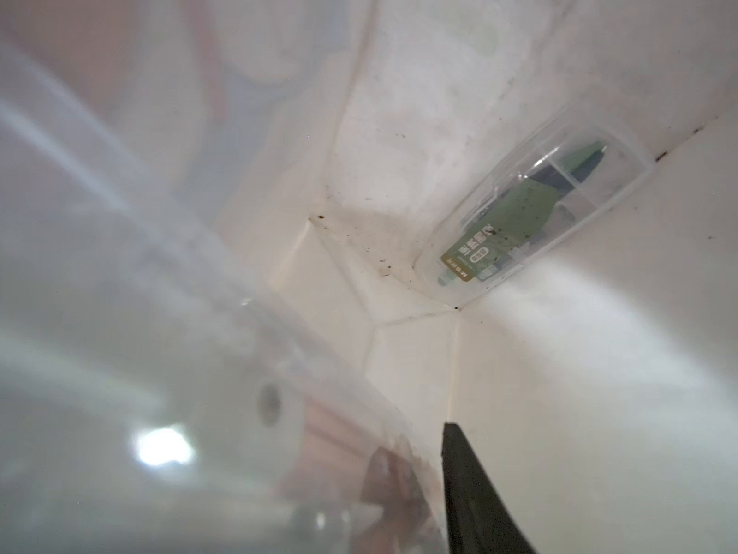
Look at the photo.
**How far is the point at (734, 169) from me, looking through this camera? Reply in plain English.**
Maybe 129 millimeters.

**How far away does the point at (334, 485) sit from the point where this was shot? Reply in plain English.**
About 188 millimeters.

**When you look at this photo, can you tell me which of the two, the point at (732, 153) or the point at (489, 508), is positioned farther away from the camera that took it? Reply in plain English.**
It would be the point at (732, 153).

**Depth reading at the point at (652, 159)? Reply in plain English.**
Roughly 149 millimeters.

